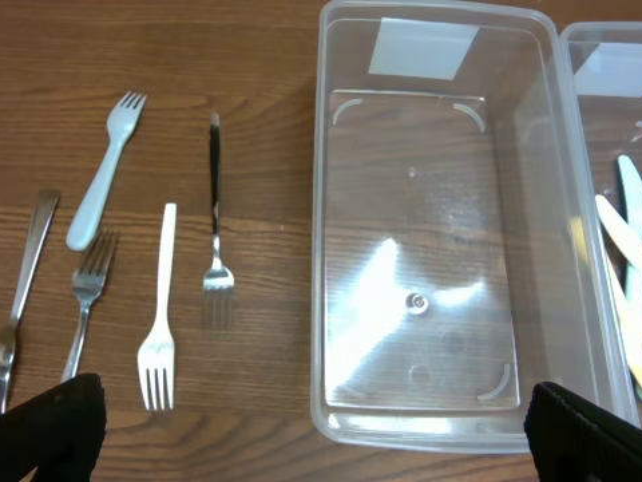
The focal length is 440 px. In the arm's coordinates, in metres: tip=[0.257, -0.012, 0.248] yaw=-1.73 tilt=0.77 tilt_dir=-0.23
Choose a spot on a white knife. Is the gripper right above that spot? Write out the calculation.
White knife: at (639, 209)
Spot straight below the gripper: (295, 388)
Gap right in the image ≈ 0.309 m
Gap up in the image ≈ 0.154 m
Image right, in the arm's axes = (cos(yaw), sin(yaw)) = (cos(-1.73), sin(-1.73)) = (-0.159, -0.987)
Image up, in the arm's axes = (-sin(yaw), cos(yaw)) = (0.987, -0.159)
Move = gap right × image right + gap up × image up = 0.309 × (-0.159, -0.987) + 0.154 × (0.987, -0.159) = (0.103, -0.329) m
New position = tip + move = (0.257, -0.012) + (0.103, -0.329) = (0.360, -0.341) m
Distance to move = √(0.103² + (-0.329)²) = 0.345 m
Lined up (within 0.02 m)? 0.345 ≥ 0.02, so no
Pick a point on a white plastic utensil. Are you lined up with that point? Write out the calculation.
White plastic utensil: at (122, 121)
Spot straight below the gripper: (295, 388)
Gap right in the image ≈ -0.162 m
Gap up in the image ≈ 0.228 m
Image right, in the arm's axes = (cos(yaw), sin(yaw)) = (cos(-1.73), sin(-1.73)) = (-0.159, -0.987)
Image up, in the arm's axes = (-sin(yaw), cos(yaw)) = (0.987, -0.159)
Move = gap right × image right + gap up × image up = -0.162 × (-0.159, -0.987) + 0.228 × (0.987, -0.159) = (0.251, 0.124) m
New position = tip + move = (0.257, -0.012) + (0.251, 0.124) = (0.508, 0.112) m
Distance to move = √(0.251² + 0.124²) = 0.280 m
Lined up (within 0.02 m)? 0.280 ≥ 0.02, so no
